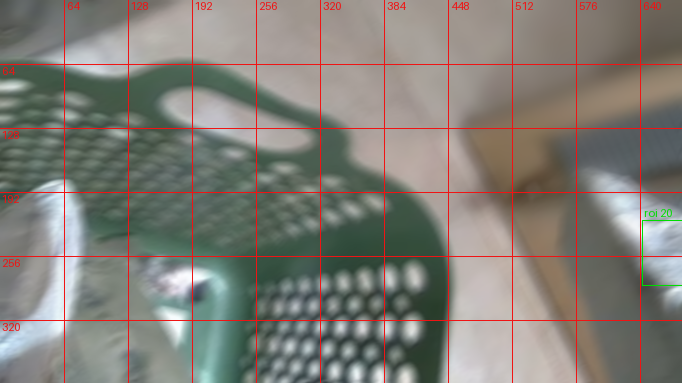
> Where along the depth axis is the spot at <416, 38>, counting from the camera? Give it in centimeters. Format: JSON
{"estimate_cm": 110}
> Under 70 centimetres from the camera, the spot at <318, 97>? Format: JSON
{"estimate": false}
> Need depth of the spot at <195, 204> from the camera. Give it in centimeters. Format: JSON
{"estimate_cm": 70}
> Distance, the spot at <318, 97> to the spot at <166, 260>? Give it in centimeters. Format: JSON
{"estimate_cm": 33}
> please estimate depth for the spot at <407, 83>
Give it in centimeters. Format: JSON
{"estimate_cm": 109}
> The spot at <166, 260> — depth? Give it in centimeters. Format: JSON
{"estimate_cm": 78}
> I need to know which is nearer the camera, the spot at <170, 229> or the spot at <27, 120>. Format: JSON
{"estimate": "spot at <27, 120>"}
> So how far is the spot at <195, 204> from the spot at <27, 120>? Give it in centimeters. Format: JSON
{"estimate_cm": 20}
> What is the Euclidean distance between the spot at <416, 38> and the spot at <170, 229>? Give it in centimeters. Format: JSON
{"estimate_cm": 51}
